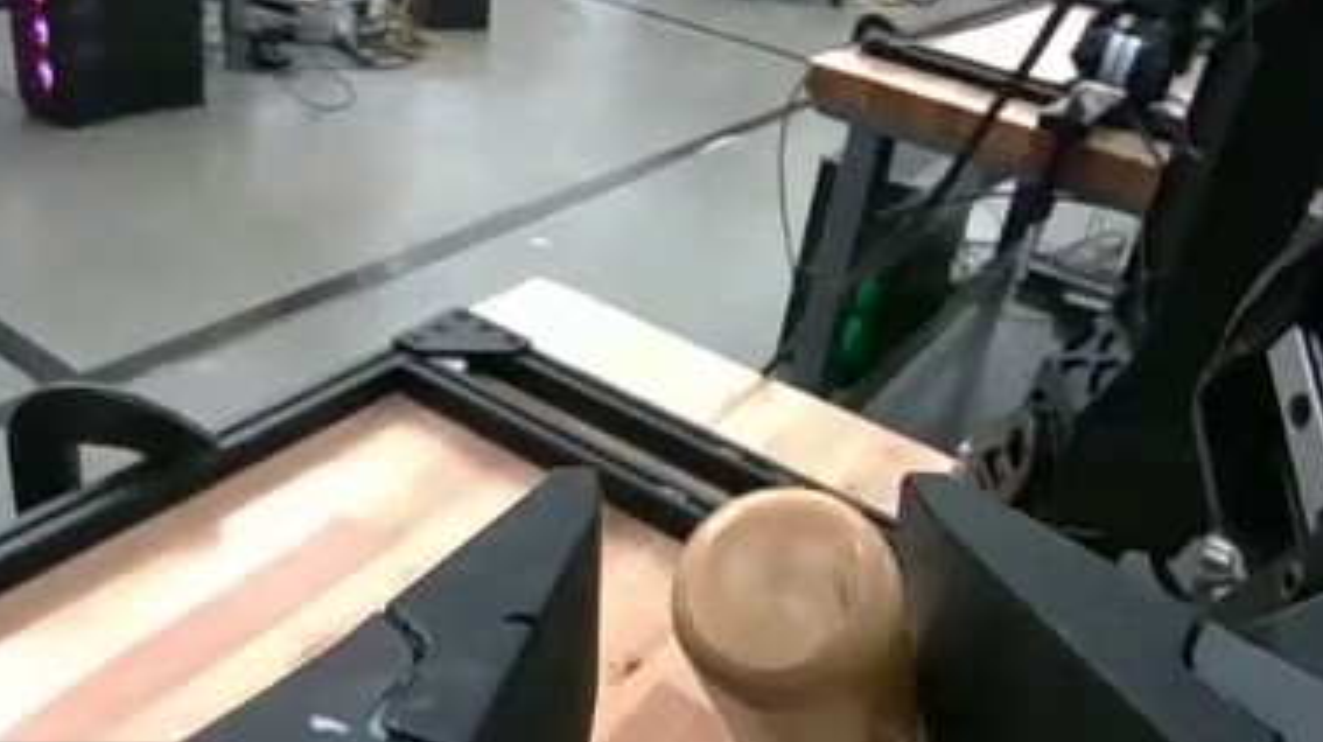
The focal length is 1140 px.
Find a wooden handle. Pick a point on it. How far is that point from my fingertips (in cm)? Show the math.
Where the fingertips would meet: pixel (748, 543), depth ≈ 11.0 cm
Wooden handle: pixel (789, 575), depth ≈ 8.4 cm
Forward = object depth - fingertip depth = 8.4 - 11.0 = -2.6 cm
Right of the fingertips ≈ 0.1 cm
Down from the fingertips ≈ -0.2 cm
Total distance = sqrt(forward^2 + right^2 + down^2) = sqrt((-2.6)^2 + 0.1^2 + (-0.2)^2) = 2.6 cm
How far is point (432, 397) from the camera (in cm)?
66.6
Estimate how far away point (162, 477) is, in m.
0.549
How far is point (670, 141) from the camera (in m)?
4.019
